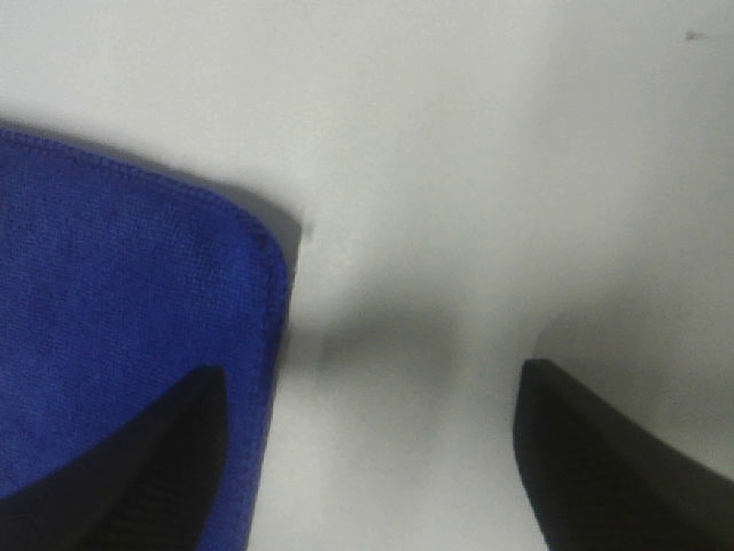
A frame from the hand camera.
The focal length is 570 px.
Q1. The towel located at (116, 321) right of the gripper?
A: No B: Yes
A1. A

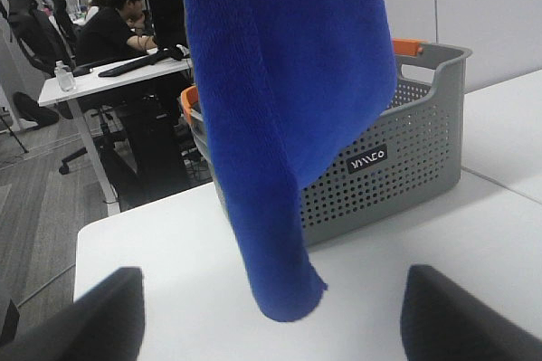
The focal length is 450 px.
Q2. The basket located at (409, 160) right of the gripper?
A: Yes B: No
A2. A

